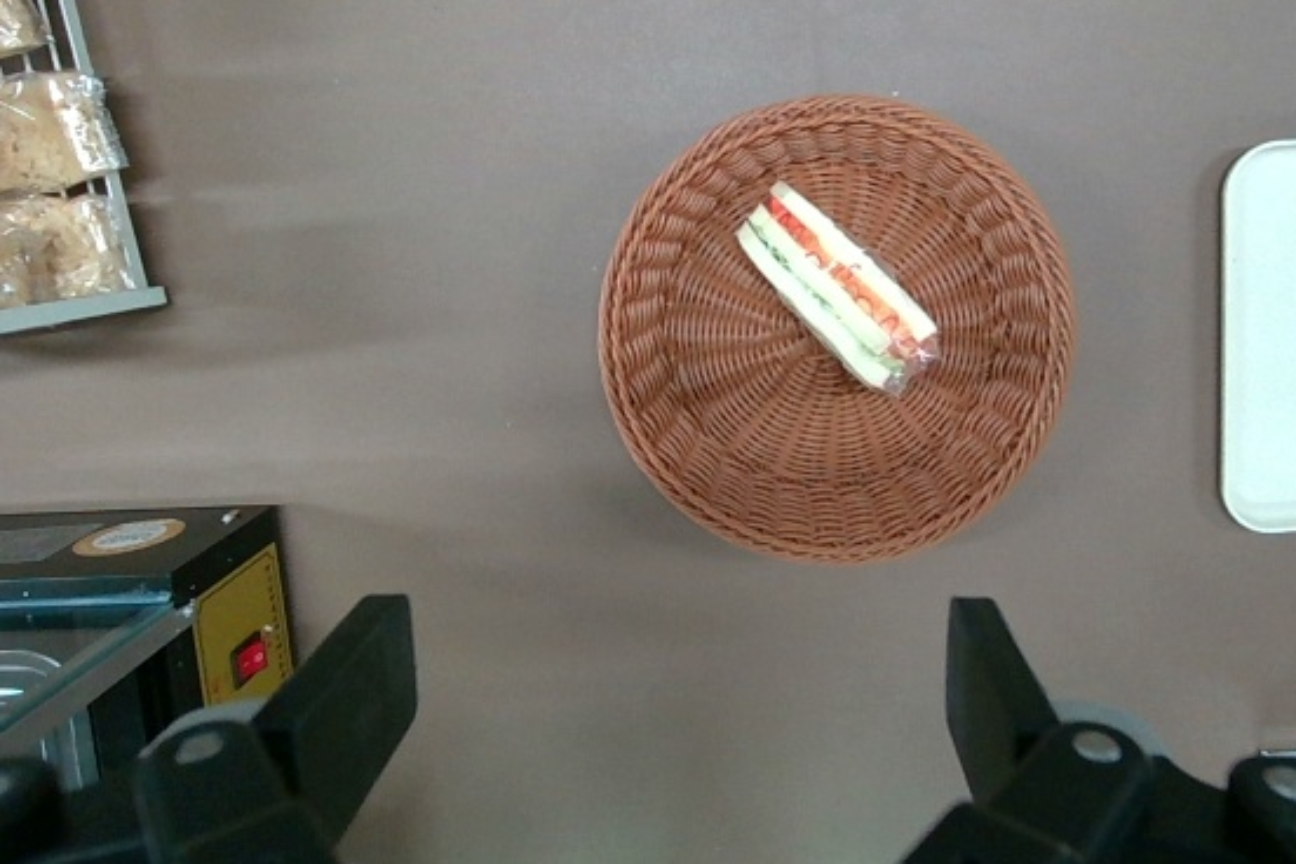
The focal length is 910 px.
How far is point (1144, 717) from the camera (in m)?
0.652
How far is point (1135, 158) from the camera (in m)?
0.594
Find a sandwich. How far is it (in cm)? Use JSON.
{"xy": [837, 287], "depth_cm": 51.3}
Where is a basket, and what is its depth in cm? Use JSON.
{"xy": [703, 426], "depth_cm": 61.2}
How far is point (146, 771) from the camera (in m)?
0.101
